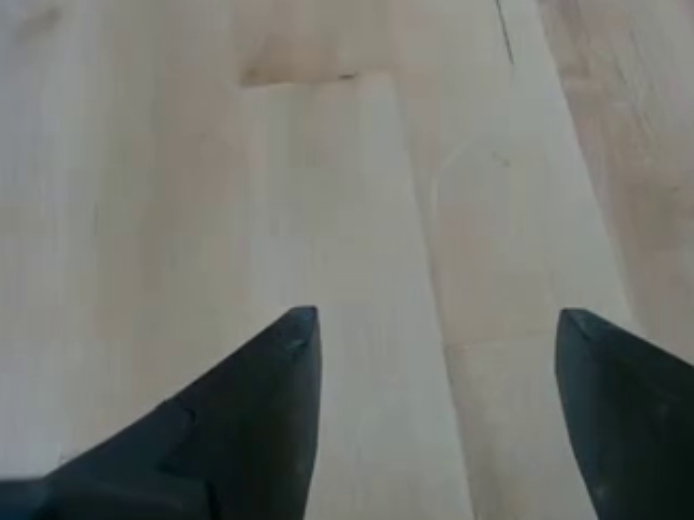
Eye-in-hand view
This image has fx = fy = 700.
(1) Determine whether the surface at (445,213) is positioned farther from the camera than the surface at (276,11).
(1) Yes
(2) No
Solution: 2
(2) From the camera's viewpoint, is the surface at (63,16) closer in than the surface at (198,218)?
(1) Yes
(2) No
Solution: 2
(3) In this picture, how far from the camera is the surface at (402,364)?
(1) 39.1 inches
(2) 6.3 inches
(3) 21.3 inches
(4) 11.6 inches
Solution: 2
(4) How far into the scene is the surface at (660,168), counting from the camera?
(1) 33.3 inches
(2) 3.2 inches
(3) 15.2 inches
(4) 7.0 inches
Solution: 4
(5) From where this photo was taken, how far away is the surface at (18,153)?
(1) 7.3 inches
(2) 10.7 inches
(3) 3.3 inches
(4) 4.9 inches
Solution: 1
